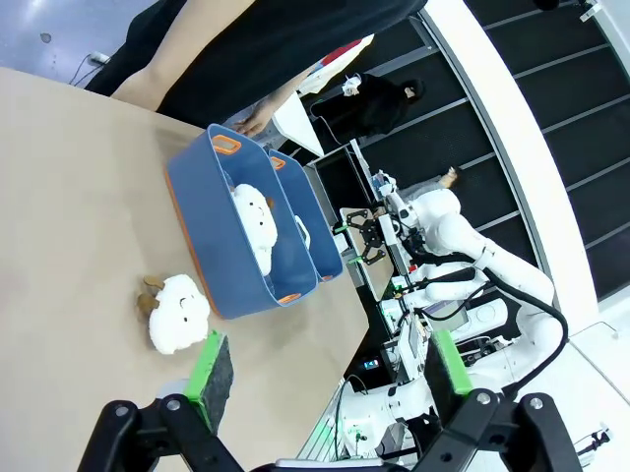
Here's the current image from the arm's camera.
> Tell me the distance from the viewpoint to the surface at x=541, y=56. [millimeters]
That's 3437 millimeters.
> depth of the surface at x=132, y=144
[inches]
It's 17.2 inches away.
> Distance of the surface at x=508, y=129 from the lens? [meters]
About 3.756 meters.
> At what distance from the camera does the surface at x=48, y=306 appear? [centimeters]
About 25.1 centimeters.
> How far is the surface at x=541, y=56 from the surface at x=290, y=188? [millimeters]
Straight line: 4508 millimeters.
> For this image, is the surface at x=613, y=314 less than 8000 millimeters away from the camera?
yep
